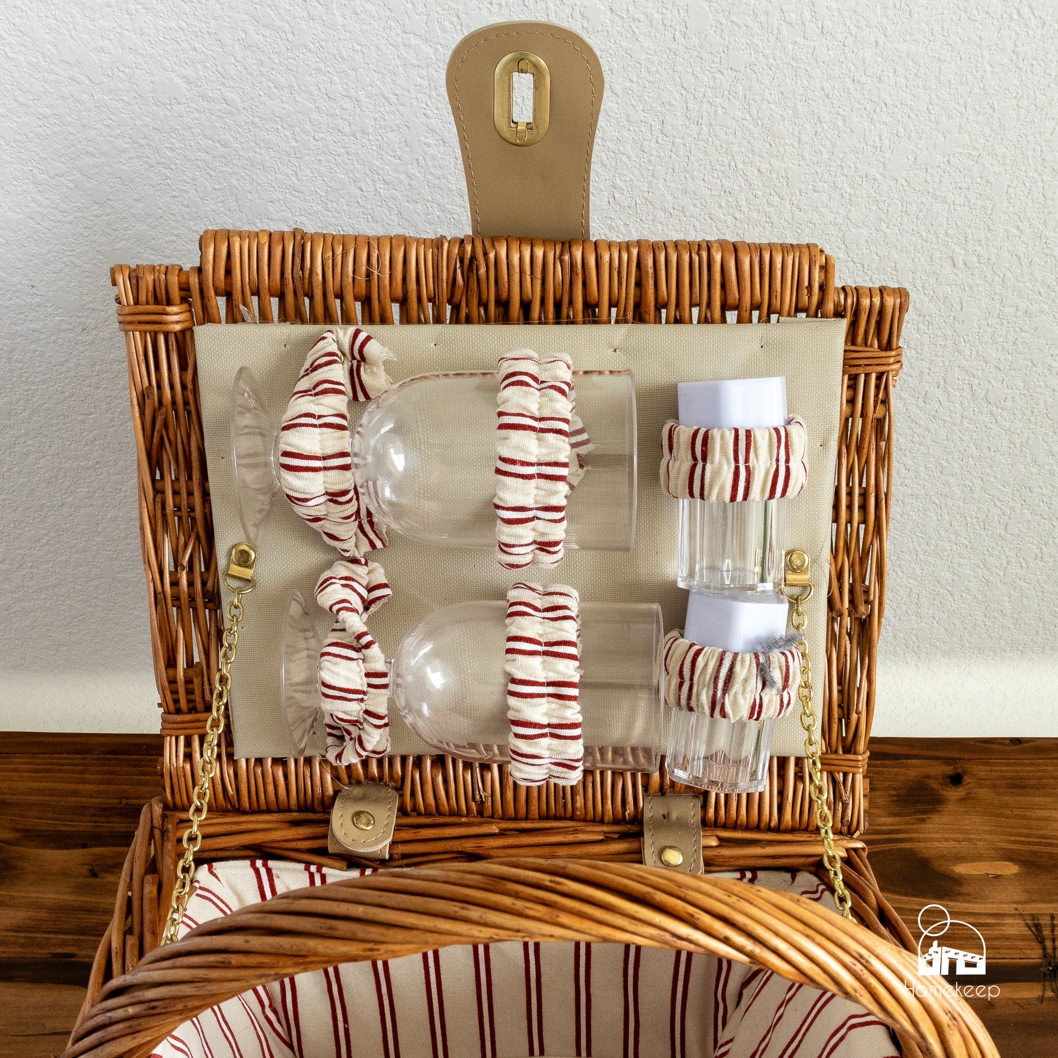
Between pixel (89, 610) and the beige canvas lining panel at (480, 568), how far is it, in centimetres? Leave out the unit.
28.9
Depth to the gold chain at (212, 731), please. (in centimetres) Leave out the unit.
57.0
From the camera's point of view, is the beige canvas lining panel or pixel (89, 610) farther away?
pixel (89, 610)
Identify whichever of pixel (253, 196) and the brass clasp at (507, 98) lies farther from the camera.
pixel (253, 196)
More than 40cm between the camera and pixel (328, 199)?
yep
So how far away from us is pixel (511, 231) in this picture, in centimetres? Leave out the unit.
56.6
